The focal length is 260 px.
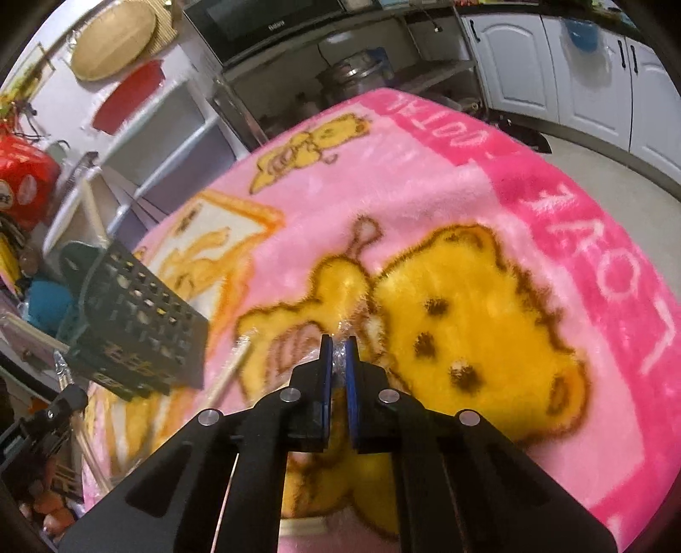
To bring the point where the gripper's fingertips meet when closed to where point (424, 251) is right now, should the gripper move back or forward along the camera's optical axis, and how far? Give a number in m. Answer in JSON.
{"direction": "forward", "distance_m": 0.031}

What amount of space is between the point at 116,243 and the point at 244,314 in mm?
124

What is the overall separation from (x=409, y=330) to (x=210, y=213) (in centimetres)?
39.1

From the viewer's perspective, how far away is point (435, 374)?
0.116 m

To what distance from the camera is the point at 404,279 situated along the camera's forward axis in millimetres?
156

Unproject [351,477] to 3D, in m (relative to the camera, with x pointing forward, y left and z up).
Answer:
(0.102, -0.007, -0.098)

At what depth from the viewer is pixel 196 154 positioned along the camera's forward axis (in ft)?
1.954

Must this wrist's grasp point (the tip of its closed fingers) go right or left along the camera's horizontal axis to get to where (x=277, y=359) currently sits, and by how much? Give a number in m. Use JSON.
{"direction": "left", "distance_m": 0.041}

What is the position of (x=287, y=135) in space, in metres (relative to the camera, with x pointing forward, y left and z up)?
(0.467, 0.102, 0.292)

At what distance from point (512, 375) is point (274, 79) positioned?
47.62 inches

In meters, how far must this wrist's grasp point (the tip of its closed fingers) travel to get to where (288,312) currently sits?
0.068

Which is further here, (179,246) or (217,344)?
(179,246)

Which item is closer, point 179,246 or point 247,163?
point 179,246

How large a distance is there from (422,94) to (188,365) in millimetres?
1262

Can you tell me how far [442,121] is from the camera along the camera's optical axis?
0.250 meters

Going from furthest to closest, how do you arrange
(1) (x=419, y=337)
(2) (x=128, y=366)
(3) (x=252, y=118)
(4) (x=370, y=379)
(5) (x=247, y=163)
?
(3) (x=252, y=118)
(5) (x=247, y=163)
(2) (x=128, y=366)
(1) (x=419, y=337)
(4) (x=370, y=379)

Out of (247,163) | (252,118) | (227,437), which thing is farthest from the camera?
(252,118)

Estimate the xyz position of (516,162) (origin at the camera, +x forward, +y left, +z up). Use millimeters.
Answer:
(158, -143, 94)

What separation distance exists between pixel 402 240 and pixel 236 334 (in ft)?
0.477

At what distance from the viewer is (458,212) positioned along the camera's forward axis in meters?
0.162

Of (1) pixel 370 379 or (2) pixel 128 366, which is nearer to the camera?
(1) pixel 370 379

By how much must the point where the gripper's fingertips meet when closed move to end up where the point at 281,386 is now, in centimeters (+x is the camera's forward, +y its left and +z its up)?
(2.0, 3.6, -2.9)

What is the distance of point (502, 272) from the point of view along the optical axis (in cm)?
12.7

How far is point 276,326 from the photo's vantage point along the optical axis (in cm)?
18.2

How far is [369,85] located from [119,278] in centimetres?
89.7

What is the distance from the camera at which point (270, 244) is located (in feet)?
0.731

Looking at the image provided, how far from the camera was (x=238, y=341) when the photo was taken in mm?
190
